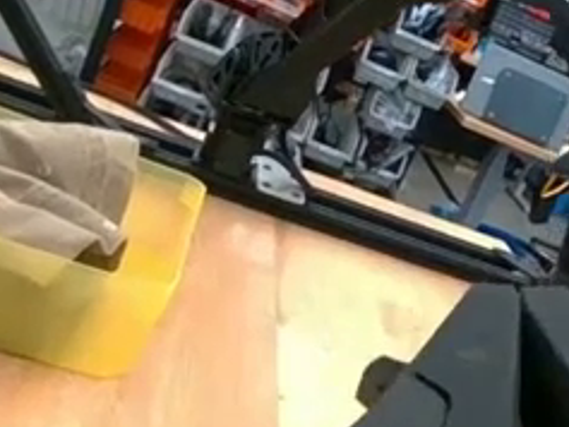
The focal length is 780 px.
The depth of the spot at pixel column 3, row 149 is 49.7 cm.
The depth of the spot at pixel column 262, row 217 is 75.1 cm.
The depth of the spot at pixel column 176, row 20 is 240.1 cm.
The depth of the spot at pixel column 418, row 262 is 78.1 cm.
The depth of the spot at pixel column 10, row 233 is 43.9 cm.
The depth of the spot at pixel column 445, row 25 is 209.7 cm.
